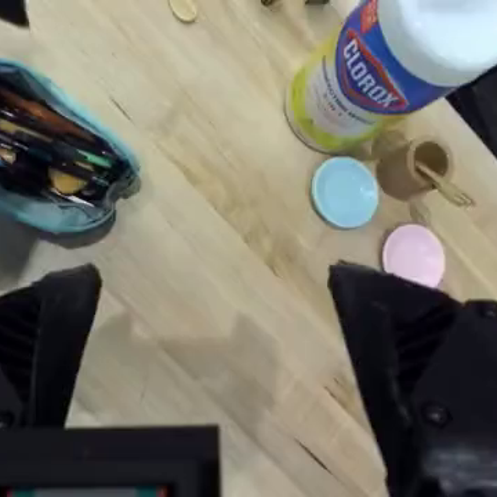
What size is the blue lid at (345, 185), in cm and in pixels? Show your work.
True size: about 7.8 cm
Opposite edges: (345, 158), (345, 228)
Size in pixels = 228 - 158 = 70 px
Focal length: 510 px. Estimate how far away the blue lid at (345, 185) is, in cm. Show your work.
Depth = focal length * true size / size in pixels = 510 * 7.8 / 70 = 56.8 cm
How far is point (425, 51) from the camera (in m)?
0.366
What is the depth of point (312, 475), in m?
0.519
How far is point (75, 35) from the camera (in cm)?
51.3
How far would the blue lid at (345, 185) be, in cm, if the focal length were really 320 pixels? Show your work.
Depth = focal length * true size / size in pixels = 320 * 7.8 / 70 = 35.7 cm
